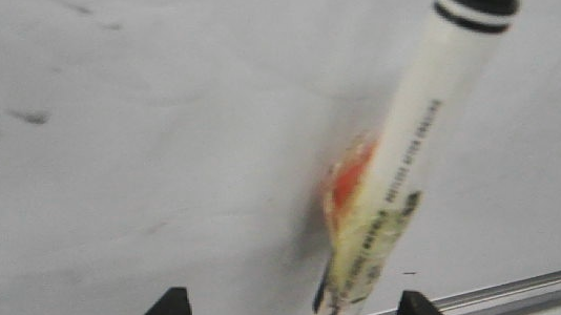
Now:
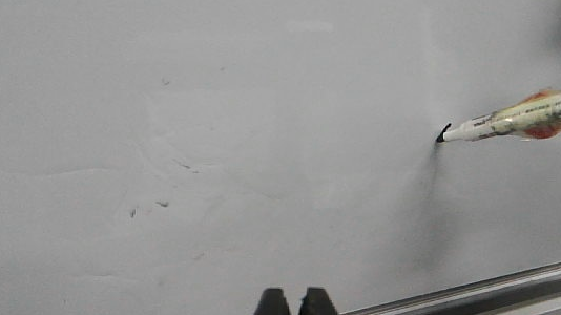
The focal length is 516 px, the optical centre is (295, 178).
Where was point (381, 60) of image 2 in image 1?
out of view
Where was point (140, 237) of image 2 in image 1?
out of view
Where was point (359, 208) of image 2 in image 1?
[498, 118]
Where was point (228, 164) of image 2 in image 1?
[177, 10]
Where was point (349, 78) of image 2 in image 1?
out of view
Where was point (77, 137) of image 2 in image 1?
out of view
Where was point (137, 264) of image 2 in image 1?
out of view
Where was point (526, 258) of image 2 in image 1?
out of view
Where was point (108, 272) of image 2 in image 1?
out of view
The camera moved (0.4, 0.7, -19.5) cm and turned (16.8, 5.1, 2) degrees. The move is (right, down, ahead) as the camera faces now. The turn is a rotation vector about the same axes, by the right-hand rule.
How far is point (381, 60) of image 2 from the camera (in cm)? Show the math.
In image 1: out of view, so can't triangulate
Estimated depth: about 32.2 cm
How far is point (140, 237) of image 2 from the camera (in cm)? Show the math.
In image 1: out of view, so can't triangulate
Estimated depth: about 30.8 cm
